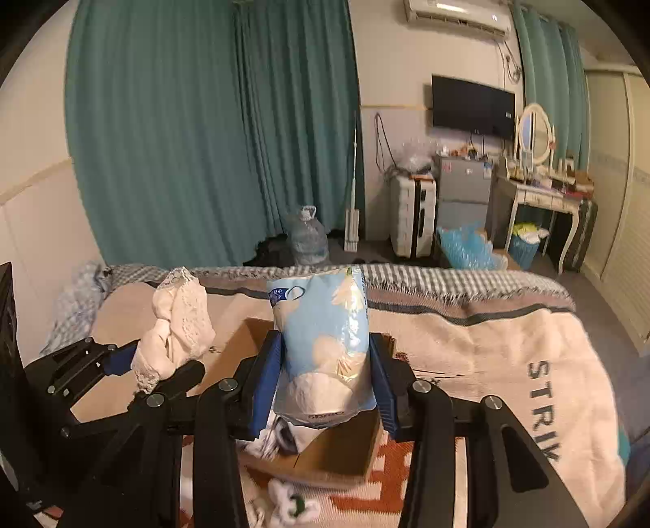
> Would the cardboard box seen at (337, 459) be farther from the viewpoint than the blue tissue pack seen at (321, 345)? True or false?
true
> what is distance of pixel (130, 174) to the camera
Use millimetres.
813 millimetres
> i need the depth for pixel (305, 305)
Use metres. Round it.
0.12 metres
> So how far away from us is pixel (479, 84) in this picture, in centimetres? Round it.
121 centimetres
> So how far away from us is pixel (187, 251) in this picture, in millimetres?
1263 millimetres
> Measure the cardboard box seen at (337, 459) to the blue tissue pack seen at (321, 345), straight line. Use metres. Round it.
0.26 metres
